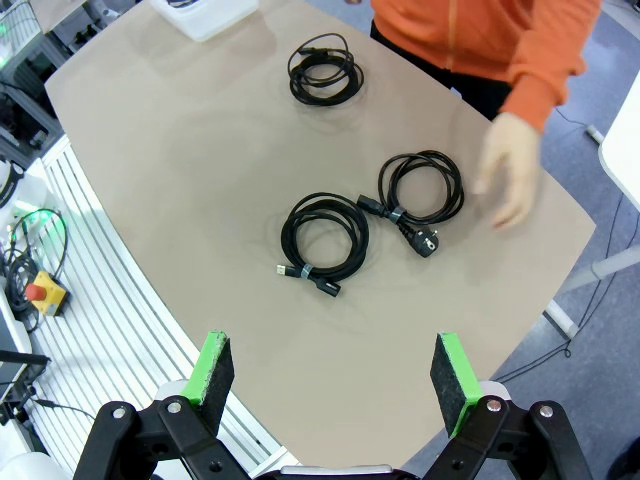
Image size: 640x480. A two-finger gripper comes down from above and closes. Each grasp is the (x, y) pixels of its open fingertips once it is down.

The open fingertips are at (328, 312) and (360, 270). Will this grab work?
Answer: No

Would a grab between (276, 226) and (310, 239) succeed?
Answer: Yes

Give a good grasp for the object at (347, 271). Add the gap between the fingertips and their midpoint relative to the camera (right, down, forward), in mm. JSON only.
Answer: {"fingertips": [[341, 249], [371, 262]], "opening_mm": 46, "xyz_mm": [49, 12, 513]}

